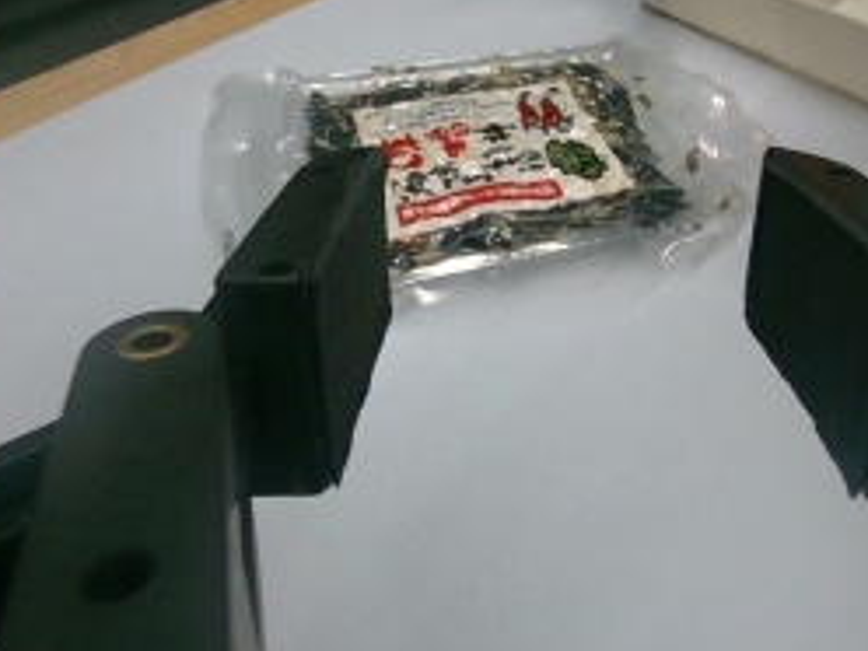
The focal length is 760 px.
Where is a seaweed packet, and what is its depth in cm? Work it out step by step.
Location: (565, 148)
Edge pixels: (208, 197), (766, 146)
Span in the image = √((766 − 208)² + (197 − 146)²) = 560 px
Actual span ≈ 27.6 cm
Distance = focal length × actual span ÷ span in the image = 760 × 27.6 ÷ 560 = 37.5 cm
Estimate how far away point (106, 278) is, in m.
0.330
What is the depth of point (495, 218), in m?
0.342
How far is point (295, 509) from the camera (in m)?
0.261
